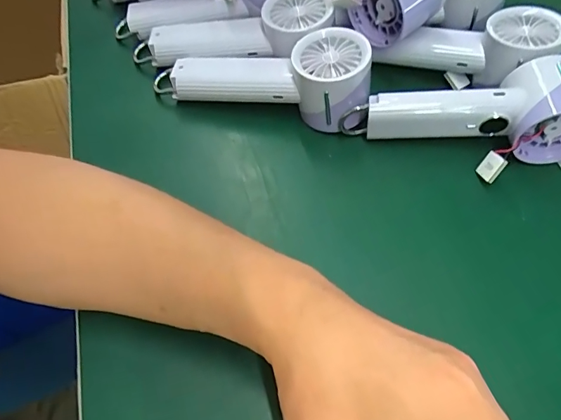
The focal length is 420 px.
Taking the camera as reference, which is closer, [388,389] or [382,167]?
[388,389]

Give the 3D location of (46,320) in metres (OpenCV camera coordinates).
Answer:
(-0.562, 0.267, 1.032)

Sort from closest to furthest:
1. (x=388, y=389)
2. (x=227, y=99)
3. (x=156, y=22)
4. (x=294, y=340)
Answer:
(x=388, y=389) < (x=294, y=340) < (x=227, y=99) < (x=156, y=22)

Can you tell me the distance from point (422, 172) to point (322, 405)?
23.2 centimetres

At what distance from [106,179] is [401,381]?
0.208m

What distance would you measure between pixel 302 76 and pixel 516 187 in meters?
0.193

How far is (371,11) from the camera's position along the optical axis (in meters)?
0.374

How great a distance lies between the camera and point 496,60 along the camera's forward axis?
35.3 cm

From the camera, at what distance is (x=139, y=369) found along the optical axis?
0.279 metres

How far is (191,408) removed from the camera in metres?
0.270

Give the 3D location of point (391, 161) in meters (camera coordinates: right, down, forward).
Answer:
(0.095, -0.041, 0.361)

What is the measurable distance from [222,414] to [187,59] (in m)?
0.291

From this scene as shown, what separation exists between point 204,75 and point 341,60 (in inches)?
4.87

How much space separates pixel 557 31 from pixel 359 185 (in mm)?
201

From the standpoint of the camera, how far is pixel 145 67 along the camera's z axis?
0.414 metres

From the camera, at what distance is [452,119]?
334 mm

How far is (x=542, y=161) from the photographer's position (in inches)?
13.69

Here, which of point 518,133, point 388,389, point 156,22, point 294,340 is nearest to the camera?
point 388,389

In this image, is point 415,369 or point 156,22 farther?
point 156,22

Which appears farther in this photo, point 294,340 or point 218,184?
point 218,184

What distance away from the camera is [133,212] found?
0.805ft

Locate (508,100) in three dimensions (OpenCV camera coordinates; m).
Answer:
(0.176, -0.085, 0.326)

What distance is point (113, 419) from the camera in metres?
0.272
